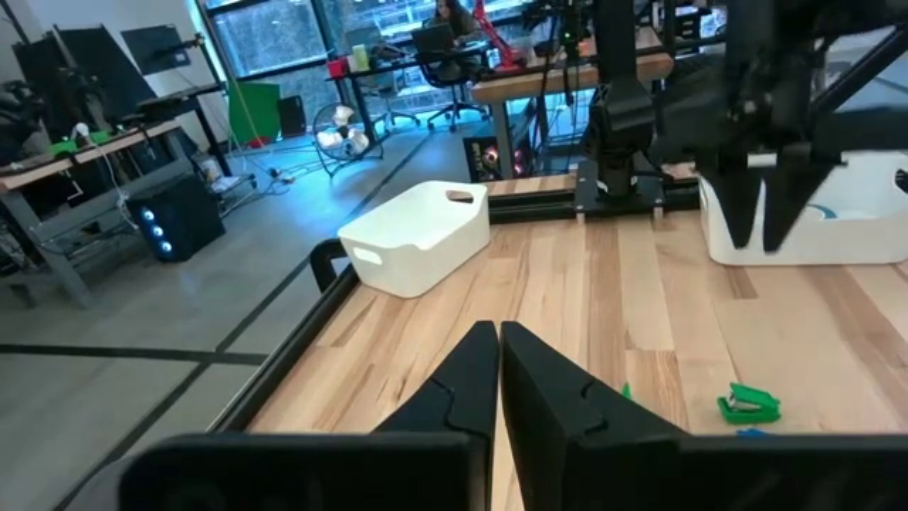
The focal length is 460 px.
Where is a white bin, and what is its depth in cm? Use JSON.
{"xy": [414, 256], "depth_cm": 57.3}
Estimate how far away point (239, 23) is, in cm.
483.5
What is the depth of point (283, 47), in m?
4.897
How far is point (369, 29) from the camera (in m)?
4.557
